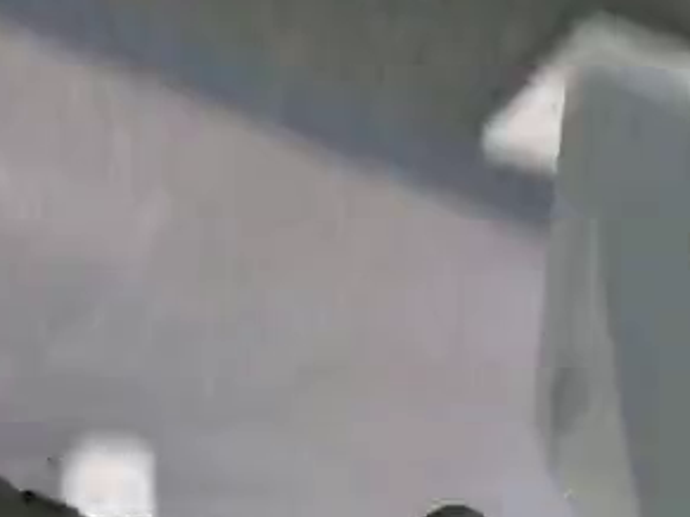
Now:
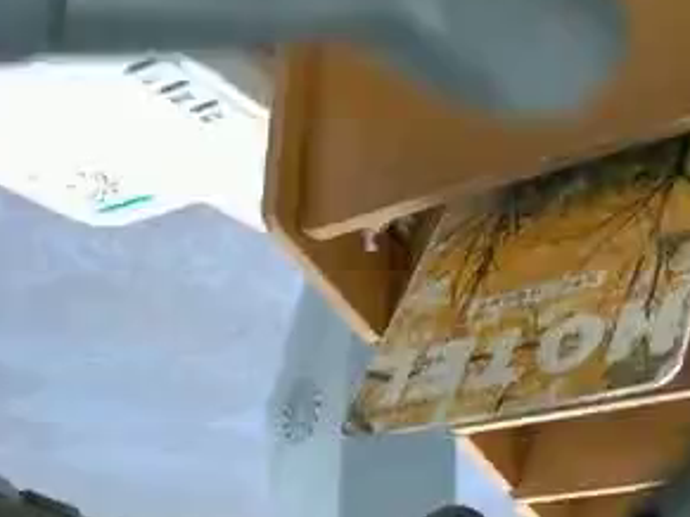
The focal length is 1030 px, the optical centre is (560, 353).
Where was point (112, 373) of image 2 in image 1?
[355, 457]
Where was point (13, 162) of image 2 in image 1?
out of view
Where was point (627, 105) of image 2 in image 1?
out of view
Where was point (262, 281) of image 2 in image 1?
[486, 324]
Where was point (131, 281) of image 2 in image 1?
[365, 349]
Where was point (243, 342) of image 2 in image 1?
[474, 399]
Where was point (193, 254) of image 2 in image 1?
[420, 308]
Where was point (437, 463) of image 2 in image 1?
out of view
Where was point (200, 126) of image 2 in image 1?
out of view
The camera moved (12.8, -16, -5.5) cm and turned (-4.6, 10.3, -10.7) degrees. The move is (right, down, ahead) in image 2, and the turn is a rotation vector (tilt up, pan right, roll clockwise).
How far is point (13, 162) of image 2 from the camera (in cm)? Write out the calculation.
Same point in image 1: out of view, so can't triangulate
Depth by eye ≈ 23.6 cm
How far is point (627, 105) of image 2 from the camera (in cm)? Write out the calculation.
Same point in image 1: out of view, so can't triangulate
Depth by eye ≈ 15.0 cm
